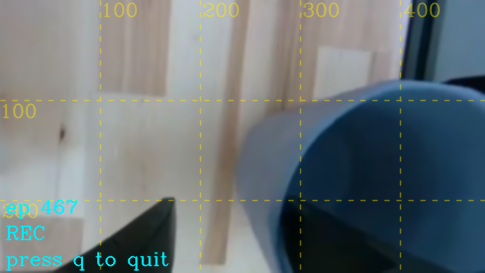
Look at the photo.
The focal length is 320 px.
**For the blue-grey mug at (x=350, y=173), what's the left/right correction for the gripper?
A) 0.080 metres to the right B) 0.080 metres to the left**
A

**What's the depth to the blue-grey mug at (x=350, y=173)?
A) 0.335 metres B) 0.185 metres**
B

